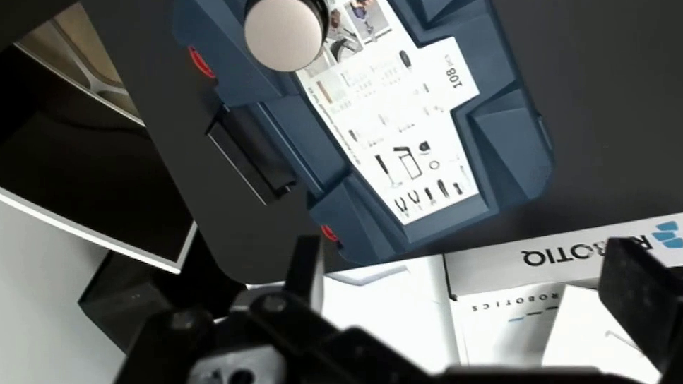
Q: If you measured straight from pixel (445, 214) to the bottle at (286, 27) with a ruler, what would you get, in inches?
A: 12 in
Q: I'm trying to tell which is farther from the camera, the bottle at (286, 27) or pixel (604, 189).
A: pixel (604, 189)
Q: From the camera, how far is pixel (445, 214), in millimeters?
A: 599 mm
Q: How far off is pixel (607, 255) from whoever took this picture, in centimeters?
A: 15 cm
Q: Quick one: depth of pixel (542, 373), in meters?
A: 0.09 m
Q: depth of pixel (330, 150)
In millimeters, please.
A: 566 mm
